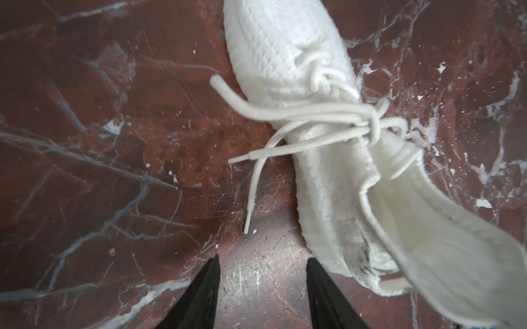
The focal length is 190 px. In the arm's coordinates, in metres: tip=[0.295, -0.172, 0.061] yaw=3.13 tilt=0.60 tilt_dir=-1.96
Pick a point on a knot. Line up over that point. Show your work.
Knot: at (373, 122)
Where the gripper would land: (243, 238)
Error right in the picture ~ 0.059 m
Error up in the picture ~ 0.071 m
Picture right, in the arm's axes = (cos(yaw), sin(yaw)) = (cos(3.13), sin(3.13)) = (-1.000, 0.012)
Picture up, in the arm's axes = (-sin(yaw), cos(yaw)) = (-0.012, -1.000)
Move = error right * picture right + error up * picture up = 0.059 * (-1.000, 0.012) + 0.071 * (-0.012, -1.000) = (-0.060, -0.070) m
Goal = tip + move = (0.295, -0.172) + (-0.060, -0.070) = (0.235, -0.242) m
Length of the move = sqrt((-0.060)**2 + (-0.070)**2) = 0.092 m
Already lined up (within 0.02 m)? 0.092 >= 0.02, so no
